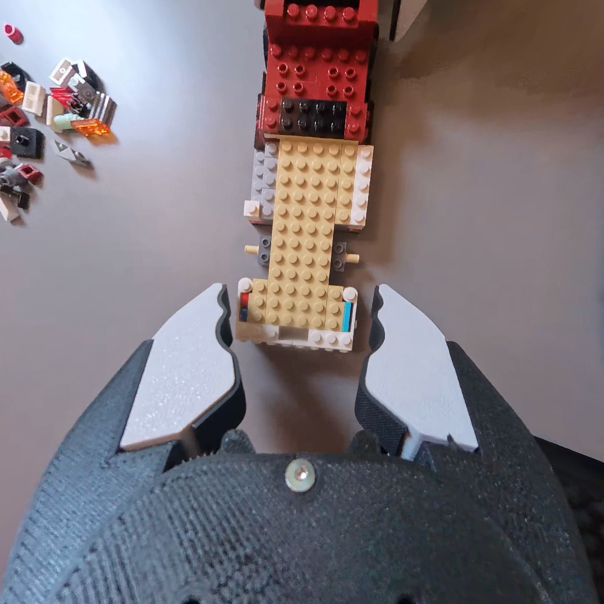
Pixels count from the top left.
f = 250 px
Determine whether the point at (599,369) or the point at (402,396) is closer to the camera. point at (402,396)
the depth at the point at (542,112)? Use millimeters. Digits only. 143
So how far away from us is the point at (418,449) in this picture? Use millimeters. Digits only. 61
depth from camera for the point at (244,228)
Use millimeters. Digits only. 154
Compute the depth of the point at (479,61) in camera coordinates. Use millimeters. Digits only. 142
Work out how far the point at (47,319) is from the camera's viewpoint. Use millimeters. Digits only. 161
